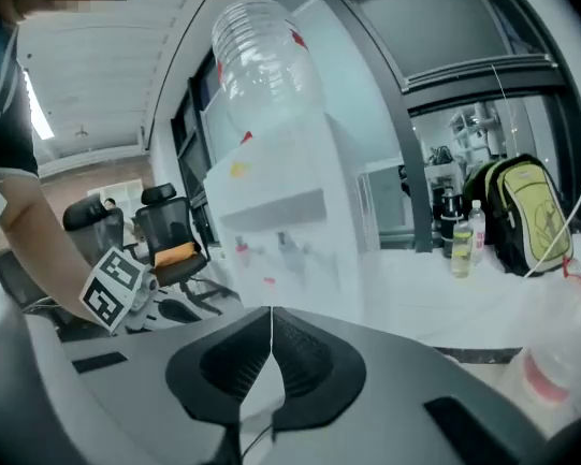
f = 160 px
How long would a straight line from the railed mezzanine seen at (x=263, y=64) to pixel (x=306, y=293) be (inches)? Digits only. Not in frame
Distance, pixel (x=265, y=84) to pixel (x=130, y=261) (inches)? Digits only. 15.7
the depth at pixel (x=207, y=332) (inches)? Digits only. 2.7
Point to the dispenser, then give the depth in inches. (x=278, y=220), 10.5 in
